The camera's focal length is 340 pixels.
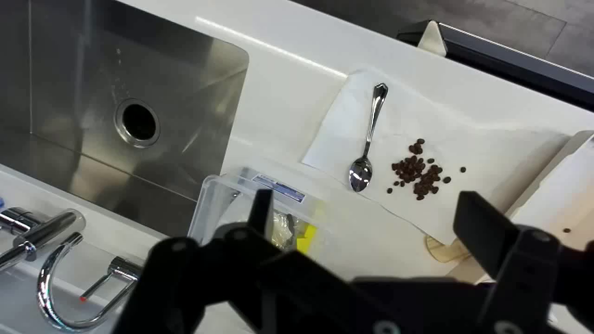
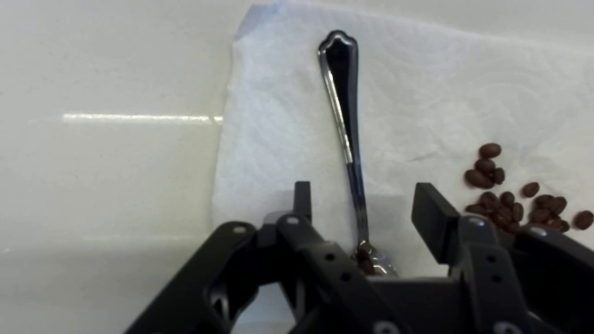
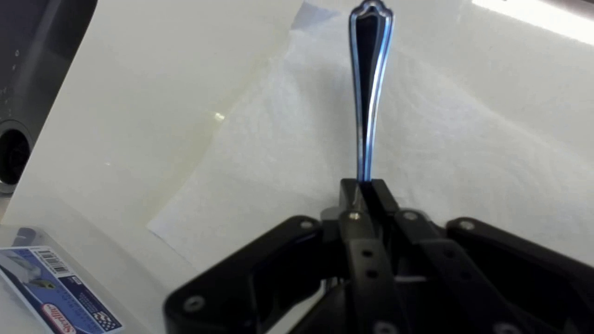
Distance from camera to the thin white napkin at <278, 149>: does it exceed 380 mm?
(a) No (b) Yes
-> a
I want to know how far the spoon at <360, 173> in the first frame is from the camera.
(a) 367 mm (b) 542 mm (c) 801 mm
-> b
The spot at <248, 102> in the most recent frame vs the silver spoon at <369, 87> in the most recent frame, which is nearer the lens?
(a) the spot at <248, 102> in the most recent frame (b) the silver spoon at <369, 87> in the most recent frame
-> b
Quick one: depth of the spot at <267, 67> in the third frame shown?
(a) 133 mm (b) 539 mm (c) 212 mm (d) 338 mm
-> c
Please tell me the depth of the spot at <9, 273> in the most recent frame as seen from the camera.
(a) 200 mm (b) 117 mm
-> a
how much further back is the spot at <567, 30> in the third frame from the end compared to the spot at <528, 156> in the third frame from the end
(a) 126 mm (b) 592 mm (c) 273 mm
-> b
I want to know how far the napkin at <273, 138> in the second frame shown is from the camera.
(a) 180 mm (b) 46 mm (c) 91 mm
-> a
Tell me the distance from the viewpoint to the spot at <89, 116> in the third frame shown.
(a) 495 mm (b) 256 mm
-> b
